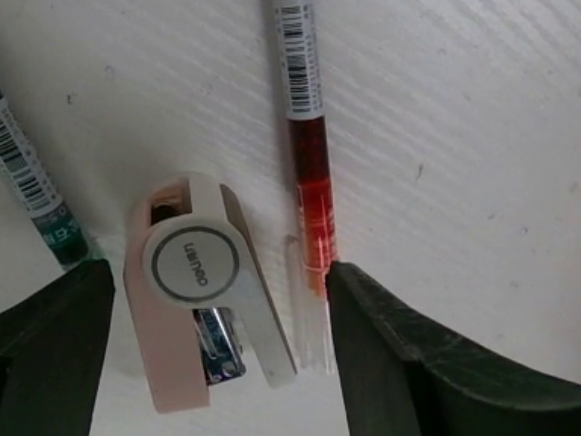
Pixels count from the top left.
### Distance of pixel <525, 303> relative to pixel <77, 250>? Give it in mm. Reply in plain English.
Roughly 145 mm.

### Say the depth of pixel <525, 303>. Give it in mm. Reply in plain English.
It's about 204 mm away.

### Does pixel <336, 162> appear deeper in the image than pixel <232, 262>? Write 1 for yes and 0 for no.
1

